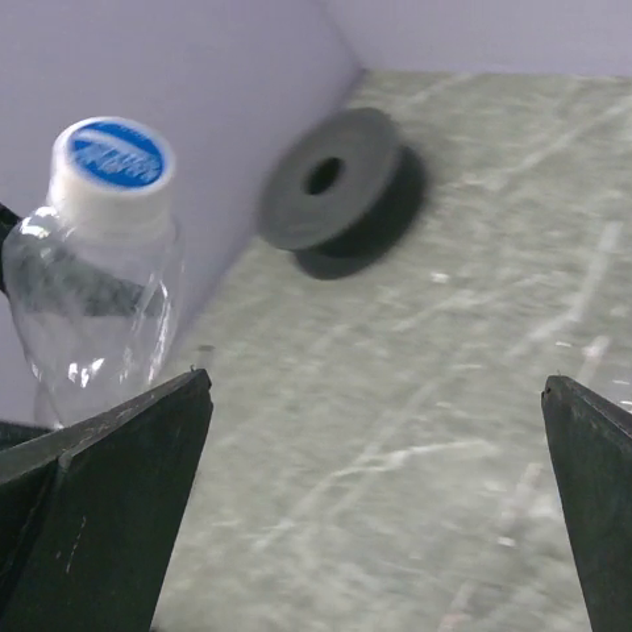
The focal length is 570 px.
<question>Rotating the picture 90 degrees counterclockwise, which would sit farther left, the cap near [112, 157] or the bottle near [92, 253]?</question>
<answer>the cap</answer>
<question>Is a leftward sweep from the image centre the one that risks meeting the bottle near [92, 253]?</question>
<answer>yes</answer>
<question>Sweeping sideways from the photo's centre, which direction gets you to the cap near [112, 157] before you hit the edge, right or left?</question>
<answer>left</answer>
